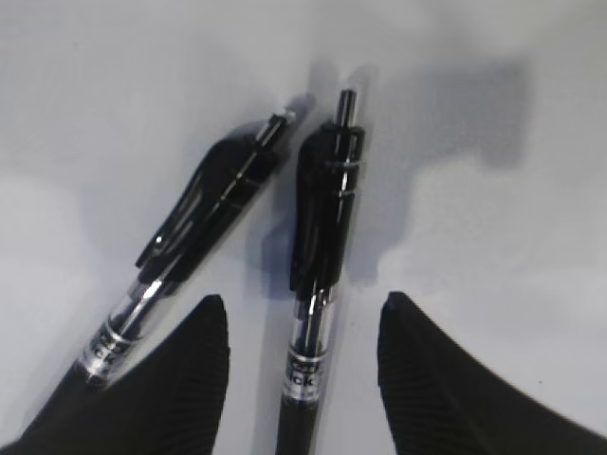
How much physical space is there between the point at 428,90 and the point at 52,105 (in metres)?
0.10

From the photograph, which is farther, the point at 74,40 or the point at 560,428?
the point at 74,40

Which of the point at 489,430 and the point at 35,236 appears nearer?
the point at 489,430

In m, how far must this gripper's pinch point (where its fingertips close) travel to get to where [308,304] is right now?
0.01

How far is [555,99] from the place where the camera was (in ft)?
0.40

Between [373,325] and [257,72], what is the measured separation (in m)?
0.08

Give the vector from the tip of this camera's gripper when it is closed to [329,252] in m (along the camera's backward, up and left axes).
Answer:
(-0.003, 0.014, -0.008)

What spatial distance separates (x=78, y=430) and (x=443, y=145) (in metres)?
0.10

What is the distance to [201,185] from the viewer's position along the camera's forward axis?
0.385ft

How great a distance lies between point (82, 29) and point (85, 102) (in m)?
0.02

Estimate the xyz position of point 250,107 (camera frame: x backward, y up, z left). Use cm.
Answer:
(-11.9, 2.6, 1.4)

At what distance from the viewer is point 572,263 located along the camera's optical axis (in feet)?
0.45

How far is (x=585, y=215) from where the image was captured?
0.13m

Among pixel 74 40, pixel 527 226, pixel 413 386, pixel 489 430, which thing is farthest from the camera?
pixel 527 226

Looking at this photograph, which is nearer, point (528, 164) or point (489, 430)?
point (489, 430)

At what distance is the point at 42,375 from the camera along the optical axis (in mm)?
147

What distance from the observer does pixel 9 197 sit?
126 mm

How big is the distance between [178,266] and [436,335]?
69mm

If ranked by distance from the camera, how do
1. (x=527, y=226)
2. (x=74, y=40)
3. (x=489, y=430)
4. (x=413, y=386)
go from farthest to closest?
(x=527, y=226) > (x=74, y=40) > (x=413, y=386) > (x=489, y=430)

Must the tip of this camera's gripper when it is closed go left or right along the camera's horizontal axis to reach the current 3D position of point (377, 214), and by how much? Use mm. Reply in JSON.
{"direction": "right", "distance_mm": 21}

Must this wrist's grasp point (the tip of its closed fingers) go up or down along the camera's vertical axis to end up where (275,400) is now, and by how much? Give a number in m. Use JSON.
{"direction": "down", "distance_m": 0.037}

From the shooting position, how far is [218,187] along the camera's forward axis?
0.385ft

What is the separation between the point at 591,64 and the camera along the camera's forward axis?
118 mm

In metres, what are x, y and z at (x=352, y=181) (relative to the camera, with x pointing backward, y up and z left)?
(-0.119, 0.007, -0.012)

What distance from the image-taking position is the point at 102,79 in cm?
11.6

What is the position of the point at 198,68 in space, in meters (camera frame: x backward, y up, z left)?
(-0.115, 0.035, 0.026)

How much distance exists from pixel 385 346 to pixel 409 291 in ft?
0.11
